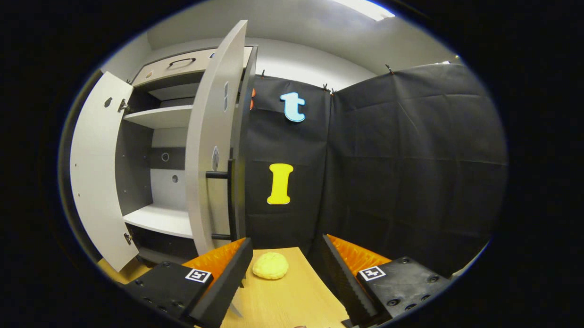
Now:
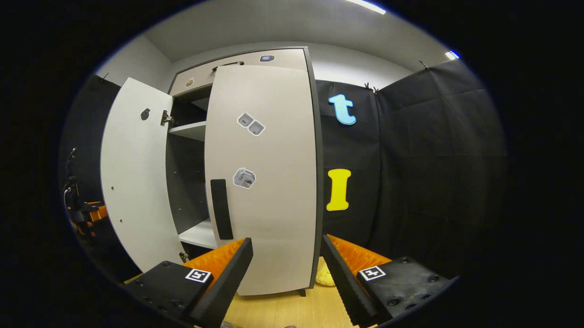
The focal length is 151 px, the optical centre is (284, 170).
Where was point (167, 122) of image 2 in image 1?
[123, 109]
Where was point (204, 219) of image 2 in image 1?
[148, 203]
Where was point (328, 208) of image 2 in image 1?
[268, 201]
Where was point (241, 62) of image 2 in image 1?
[193, 59]
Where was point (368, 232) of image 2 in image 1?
[313, 229]
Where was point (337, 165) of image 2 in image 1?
[279, 159]
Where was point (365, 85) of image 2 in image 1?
[323, 85]
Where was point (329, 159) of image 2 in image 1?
[271, 154]
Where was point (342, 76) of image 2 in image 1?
[301, 75]
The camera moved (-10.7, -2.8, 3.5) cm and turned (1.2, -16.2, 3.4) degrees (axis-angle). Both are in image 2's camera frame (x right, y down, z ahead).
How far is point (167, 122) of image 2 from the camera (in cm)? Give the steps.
Match in image 1: (123, 109)
Lens distortion: too large to triangulate
Estimated depth ≈ 37.2 cm
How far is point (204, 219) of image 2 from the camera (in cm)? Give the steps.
Match in image 1: (148, 203)
Lens distortion: too large to triangulate
Estimated depth ≈ 62.6 cm
